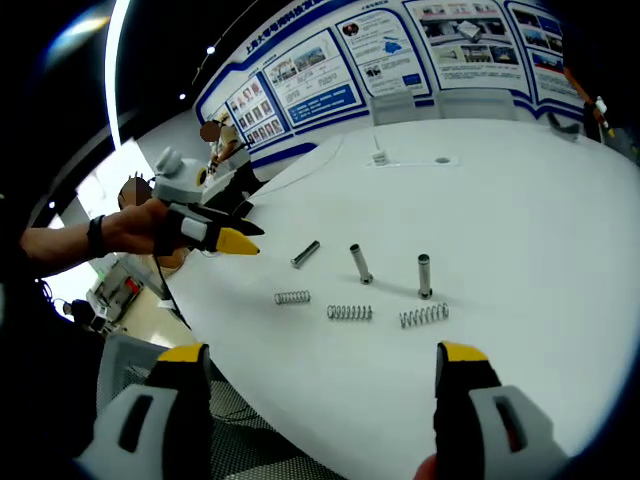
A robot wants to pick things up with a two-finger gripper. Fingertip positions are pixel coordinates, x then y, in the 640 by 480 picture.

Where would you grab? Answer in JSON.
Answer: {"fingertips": [[288, 271], [325, 240]]}

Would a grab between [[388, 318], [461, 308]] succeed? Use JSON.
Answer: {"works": true}

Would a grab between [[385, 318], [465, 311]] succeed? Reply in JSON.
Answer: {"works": true}

